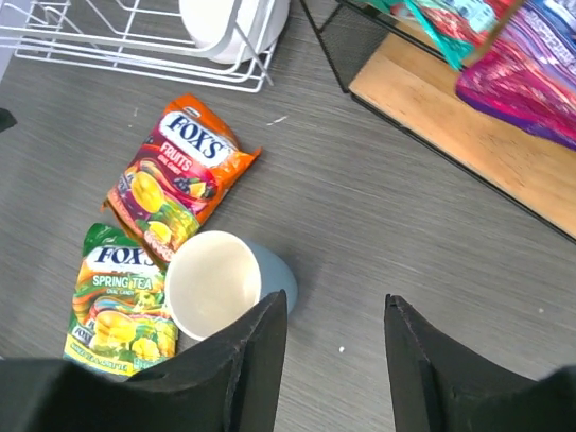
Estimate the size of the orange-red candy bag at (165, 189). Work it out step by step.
Actual size ≈ 15.1 cm
Edge pixels: (130, 234), (221, 120)
Apparent size = √((221 − 130)² + (234 − 120)²) = 146 px
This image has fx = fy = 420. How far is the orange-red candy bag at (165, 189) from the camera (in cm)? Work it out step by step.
Depth = focal length × actual size ÷ apparent size = 420 × 15.1 ÷ 146 = 43.4 cm
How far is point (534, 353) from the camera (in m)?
0.333
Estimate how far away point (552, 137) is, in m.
0.182
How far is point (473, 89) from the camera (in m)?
0.193
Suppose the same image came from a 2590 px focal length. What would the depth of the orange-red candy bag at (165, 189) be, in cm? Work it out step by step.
Depth = focal length × actual size ÷ apparent size = 2590 × 15.1 ÷ 146 = 267.9 cm
